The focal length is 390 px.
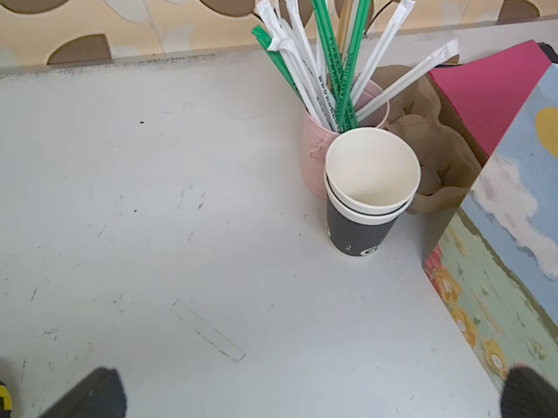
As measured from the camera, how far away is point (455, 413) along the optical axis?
36.1 centimetres

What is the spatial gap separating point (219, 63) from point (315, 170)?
27.9 centimetres

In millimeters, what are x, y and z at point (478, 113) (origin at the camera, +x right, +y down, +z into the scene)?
(264, -118, 477)

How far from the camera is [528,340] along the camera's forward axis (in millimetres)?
301

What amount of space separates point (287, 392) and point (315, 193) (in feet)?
0.686

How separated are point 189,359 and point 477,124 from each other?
418 millimetres

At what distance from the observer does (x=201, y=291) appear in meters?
0.428

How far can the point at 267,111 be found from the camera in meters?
0.558

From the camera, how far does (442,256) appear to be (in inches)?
15.21

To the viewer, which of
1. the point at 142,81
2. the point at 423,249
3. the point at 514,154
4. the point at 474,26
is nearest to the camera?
the point at 514,154

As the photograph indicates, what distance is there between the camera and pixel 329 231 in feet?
1.395

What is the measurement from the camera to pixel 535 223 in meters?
0.252

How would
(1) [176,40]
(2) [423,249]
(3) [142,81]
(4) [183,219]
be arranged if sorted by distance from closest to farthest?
1. (2) [423,249]
2. (4) [183,219]
3. (3) [142,81]
4. (1) [176,40]

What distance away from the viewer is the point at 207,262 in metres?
0.444

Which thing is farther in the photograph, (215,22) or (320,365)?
(215,22)

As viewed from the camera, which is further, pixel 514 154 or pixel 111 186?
pixel 111 186

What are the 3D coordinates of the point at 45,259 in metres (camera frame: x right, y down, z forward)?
(-0.249, 0.047, 0.452)

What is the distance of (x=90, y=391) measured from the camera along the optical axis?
0.091 m

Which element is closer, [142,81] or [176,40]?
[142,81]

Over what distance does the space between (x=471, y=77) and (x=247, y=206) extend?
1.162 ft

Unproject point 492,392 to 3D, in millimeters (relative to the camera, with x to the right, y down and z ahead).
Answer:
(205, 162, 367)

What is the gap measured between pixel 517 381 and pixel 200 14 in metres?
0.641

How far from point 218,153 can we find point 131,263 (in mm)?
165
